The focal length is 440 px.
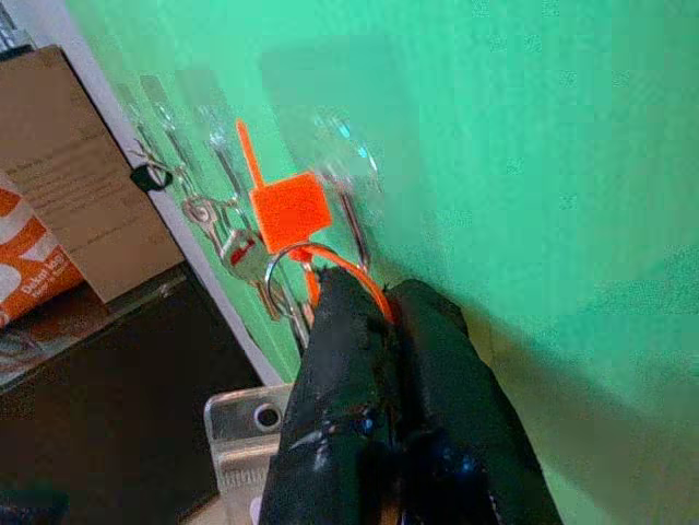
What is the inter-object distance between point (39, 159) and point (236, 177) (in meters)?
0.657

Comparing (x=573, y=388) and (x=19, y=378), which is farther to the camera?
(x=19, y=378)

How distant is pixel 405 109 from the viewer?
74 mm

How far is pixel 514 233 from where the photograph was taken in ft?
0.227

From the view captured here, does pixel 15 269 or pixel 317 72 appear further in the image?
pixel 15 269

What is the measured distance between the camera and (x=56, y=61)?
2.073 feet

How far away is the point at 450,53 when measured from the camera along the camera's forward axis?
61mm

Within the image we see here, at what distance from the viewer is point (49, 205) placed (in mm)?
687

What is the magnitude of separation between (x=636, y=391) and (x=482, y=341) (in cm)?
2.9

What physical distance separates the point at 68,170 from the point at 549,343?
77.8cm

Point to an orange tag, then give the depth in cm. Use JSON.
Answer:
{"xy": [291, 205], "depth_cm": 10.6}

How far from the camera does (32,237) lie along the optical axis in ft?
2.744

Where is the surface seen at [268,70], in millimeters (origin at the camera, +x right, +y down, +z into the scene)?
(-19, -44, 103)

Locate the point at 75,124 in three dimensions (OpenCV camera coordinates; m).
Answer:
(-0.411, -0.202, 0.661)

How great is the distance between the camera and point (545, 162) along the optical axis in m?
0.059

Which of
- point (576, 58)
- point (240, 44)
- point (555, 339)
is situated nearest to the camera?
point (576, 58)

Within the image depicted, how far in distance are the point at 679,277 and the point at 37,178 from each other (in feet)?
2.658

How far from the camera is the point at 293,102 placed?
0.105 m
